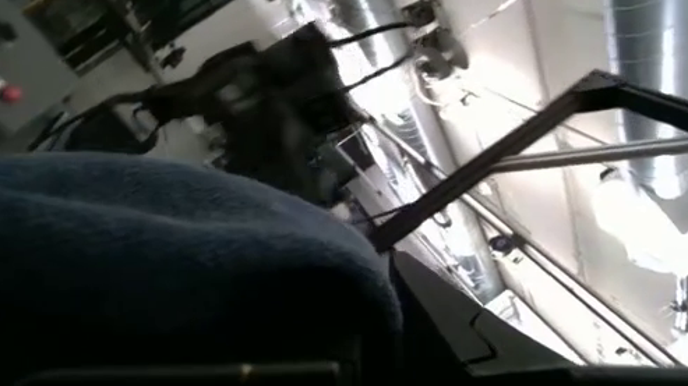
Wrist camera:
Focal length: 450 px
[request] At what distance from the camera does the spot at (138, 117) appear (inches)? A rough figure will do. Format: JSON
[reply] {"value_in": 26}
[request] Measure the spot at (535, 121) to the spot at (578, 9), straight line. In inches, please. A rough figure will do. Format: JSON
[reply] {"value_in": 90}
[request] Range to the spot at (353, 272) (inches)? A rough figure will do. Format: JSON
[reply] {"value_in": 3}
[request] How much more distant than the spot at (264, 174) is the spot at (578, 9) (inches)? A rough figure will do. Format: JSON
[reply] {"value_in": 88}
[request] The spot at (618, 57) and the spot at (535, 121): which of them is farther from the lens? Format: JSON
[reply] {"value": "spot at (618, 57)"}
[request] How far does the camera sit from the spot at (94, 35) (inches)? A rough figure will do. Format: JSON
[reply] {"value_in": 126}
